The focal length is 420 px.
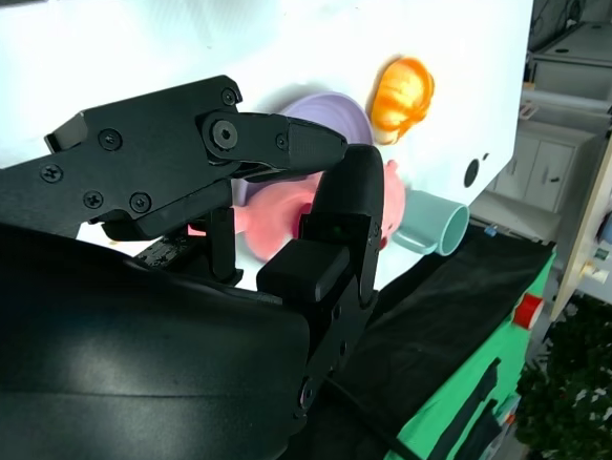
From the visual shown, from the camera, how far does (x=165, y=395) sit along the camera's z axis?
63 millimetres

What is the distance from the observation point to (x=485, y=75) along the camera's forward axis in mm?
696

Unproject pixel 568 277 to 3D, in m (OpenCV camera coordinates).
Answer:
(1.303, 0.238, 2.004)

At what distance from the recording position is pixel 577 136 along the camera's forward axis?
180.5 cm

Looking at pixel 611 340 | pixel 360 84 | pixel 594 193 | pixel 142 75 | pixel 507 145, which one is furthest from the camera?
pixel 611 340

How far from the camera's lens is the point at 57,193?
6.6 cm

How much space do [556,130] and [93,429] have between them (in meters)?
2.217

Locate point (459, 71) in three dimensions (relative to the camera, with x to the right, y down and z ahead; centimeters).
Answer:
(23.6, -24.3, 62.4)

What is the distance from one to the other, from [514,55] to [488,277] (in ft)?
1.829

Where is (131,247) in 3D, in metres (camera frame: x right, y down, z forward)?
(-0.134, 0.013, 0.321)

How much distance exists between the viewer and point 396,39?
1.601 feet

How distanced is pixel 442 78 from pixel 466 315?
621 millimetres

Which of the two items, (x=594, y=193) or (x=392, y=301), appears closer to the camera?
(x=392, y=301)

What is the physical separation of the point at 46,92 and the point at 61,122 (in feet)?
0.065

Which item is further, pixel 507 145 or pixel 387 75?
pixel 507 145

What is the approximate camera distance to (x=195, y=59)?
0.325 m

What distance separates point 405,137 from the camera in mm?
575

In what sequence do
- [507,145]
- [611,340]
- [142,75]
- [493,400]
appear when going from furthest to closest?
[611,340], [493,400], [507,145], [142,75]

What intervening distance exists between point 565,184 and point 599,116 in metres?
0.325

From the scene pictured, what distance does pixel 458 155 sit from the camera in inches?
28.48

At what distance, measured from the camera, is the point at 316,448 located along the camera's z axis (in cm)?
89.0

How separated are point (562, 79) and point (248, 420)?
96.91 inches

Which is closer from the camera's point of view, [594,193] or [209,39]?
[209,39]
